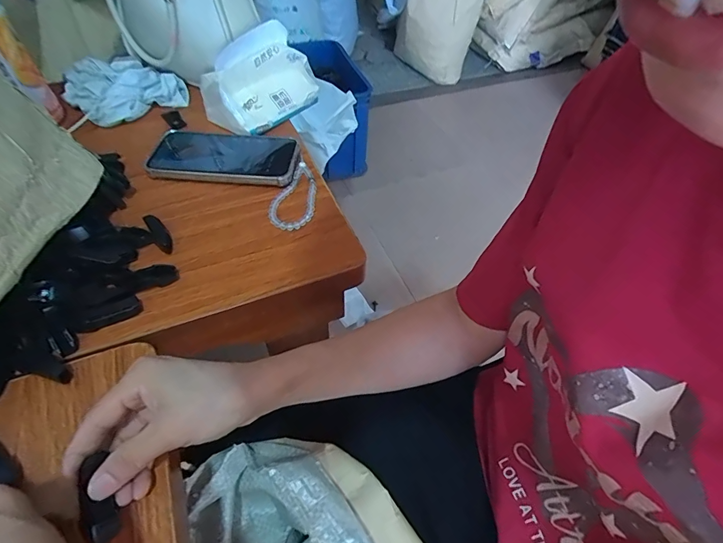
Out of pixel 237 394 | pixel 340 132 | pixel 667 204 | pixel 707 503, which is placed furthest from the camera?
pixel 340 132

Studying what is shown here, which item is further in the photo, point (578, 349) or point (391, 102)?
point (391, 102)

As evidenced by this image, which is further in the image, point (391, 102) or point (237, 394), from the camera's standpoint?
point (391, 102)

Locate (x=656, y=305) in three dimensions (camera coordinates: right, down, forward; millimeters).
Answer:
(135, 15, 183)

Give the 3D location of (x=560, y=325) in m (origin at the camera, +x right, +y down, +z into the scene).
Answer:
(0.114, 0.031, 0.229)

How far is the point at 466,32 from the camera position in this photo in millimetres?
1693

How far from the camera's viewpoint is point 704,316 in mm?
159

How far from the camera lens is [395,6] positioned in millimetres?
1805

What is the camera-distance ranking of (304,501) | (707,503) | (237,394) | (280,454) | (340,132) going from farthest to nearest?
1. (340,132)
2. (280,454)
3. (304,501)
4. (237,394)
5. (707,503)

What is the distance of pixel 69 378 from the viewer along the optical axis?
1.009 ft

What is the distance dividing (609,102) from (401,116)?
4.775 feet

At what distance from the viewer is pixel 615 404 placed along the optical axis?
20.3 cm

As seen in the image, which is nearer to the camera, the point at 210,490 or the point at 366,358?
the point at 366,358

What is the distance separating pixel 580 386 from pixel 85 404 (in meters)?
0.336

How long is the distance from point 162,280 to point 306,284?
13.0 cm

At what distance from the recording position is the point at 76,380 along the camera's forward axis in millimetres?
307

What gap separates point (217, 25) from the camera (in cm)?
51.8

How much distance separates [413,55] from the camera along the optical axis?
1.754 meters

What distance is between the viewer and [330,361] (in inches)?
11.80

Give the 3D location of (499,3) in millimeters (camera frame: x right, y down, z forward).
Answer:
(571, -1108, 1661)

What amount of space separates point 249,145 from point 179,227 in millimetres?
141

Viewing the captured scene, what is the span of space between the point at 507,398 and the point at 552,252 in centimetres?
16.2

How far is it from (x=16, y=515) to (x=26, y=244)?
0.214 m
